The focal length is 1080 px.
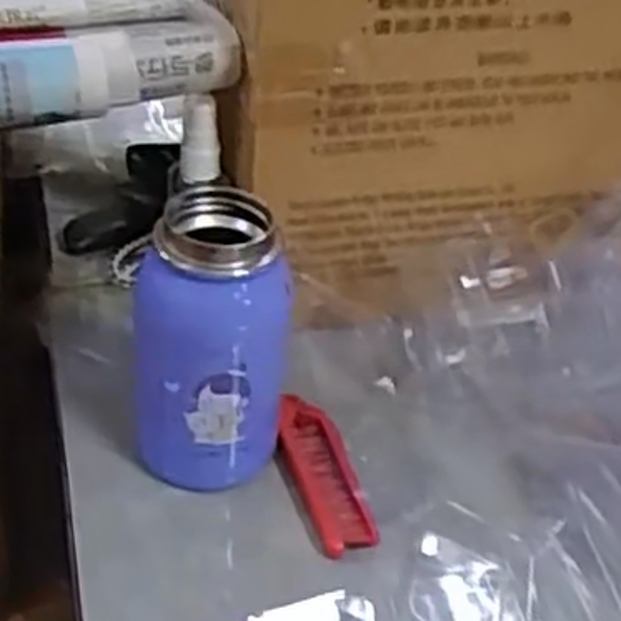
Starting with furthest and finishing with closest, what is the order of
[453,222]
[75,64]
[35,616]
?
[35,616] > [453,222] > [75,64]

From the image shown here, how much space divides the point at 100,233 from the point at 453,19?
0.279m

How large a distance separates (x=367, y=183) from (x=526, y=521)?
0.723 ft

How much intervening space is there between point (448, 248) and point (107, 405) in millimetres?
228

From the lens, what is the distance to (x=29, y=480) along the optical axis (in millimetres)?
1059

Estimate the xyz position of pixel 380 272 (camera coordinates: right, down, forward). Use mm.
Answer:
(43, -23, 676)

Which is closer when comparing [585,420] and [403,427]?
[585,420]

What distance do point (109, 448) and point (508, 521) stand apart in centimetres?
21.5

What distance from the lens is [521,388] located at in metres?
0.579

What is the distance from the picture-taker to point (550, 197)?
678 millimetres

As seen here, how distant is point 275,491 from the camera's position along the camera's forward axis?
22.19 inches

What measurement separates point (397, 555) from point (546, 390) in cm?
11.9

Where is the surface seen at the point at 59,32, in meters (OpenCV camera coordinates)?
(-0.128, -0.140, 0.567)

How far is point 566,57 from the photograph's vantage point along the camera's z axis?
2.045 feet

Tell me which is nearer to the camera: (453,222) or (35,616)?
(453,222)

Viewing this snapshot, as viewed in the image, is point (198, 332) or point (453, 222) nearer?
point (198, 332)

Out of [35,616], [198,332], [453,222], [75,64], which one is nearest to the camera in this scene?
[198,332]

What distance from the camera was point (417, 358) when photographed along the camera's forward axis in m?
0.672

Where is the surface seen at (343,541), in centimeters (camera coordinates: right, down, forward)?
(1.7, 11.5, 53.0)

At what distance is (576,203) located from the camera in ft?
2.228

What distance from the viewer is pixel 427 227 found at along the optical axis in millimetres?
666

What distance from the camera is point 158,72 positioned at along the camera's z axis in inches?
22.82

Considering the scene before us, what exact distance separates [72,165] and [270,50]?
0.876 ft
